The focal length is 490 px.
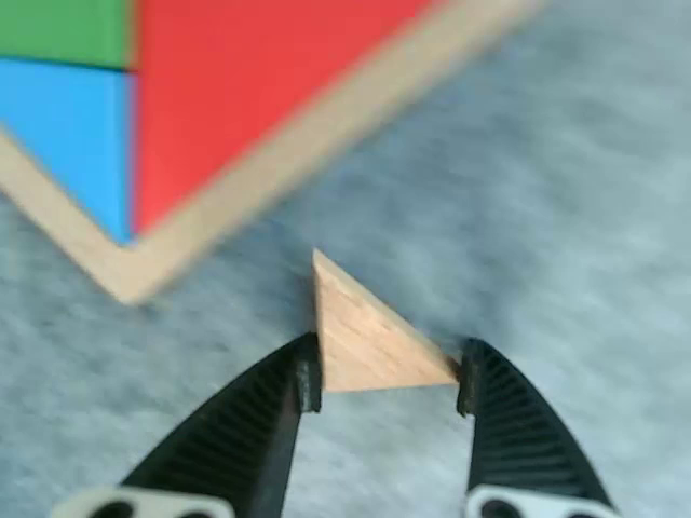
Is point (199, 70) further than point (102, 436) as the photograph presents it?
No

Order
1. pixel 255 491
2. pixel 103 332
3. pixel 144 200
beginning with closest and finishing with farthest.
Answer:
pixel 255 491
pixel 144 200
pixel 103 332

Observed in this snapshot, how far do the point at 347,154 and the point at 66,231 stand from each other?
0.208 ft

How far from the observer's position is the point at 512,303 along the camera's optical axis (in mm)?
123

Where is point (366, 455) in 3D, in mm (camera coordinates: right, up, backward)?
(2, -57, -142)

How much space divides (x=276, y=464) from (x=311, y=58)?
0.077m

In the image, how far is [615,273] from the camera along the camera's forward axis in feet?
0.397

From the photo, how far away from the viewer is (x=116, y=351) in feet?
0.413

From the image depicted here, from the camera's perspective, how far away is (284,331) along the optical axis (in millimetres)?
125

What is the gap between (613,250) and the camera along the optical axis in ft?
0.389

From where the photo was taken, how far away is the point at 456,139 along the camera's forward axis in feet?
0.352

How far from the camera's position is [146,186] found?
0.102 metres

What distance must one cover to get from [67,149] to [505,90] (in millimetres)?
91

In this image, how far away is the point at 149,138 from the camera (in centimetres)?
9.8

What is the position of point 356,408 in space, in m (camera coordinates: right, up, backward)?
(0.000, -0.041, -0.135)

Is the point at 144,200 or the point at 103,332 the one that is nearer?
the point at 144,200

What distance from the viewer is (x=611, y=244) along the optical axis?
11.8 cm

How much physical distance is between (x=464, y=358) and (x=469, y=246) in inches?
1.04

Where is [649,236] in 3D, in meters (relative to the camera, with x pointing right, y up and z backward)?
(0.070, 0.005, -0.117)

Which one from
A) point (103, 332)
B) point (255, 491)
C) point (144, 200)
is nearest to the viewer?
point (255, 491)

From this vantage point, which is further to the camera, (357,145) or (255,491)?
(357,145)

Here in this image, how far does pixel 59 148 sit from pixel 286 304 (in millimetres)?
59
